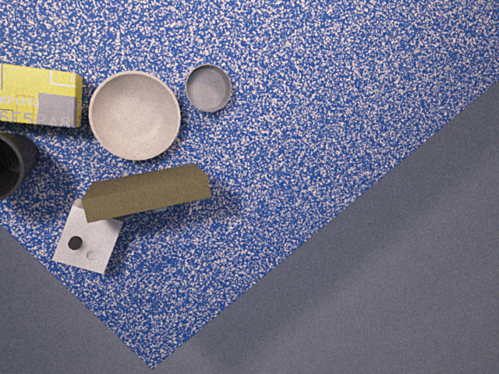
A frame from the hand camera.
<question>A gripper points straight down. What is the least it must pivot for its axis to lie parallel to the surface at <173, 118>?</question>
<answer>35°</answer>
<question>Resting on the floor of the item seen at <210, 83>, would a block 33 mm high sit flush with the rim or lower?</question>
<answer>nope</answer>
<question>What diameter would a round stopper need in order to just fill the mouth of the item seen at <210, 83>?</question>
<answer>54 mm</answer>
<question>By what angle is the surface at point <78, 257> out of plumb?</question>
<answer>90°</answer>
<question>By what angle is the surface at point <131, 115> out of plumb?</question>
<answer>90°</answer>
